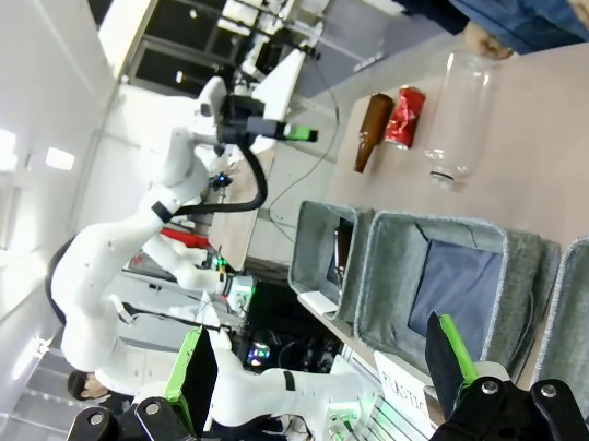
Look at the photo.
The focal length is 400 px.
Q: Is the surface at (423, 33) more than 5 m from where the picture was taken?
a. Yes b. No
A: b
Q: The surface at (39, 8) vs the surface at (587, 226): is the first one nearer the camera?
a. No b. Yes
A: a
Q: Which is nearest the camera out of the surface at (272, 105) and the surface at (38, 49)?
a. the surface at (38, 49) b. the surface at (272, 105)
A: b
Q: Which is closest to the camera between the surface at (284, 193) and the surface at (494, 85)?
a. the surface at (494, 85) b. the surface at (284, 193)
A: a
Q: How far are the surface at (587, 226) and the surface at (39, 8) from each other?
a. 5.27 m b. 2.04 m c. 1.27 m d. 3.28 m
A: d
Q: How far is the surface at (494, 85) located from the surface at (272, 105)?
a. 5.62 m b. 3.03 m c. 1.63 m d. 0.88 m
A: c
